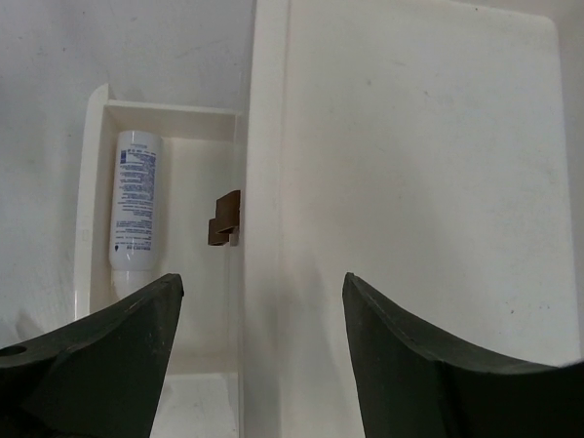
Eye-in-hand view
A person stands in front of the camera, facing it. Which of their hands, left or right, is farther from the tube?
left
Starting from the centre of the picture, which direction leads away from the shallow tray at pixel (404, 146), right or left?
left
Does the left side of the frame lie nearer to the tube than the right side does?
yes
